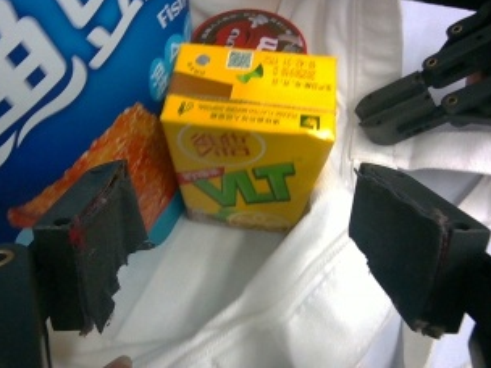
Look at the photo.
<question>Measure the width of the yellow VLT drink carton near column 249, row 118 from the image.</question>
<answer>2.4 in</answer>
<question>The yellow VLT drink carton near column 249, row 118 is how far from the camera?</question>
<answer>4.9 in</answer>
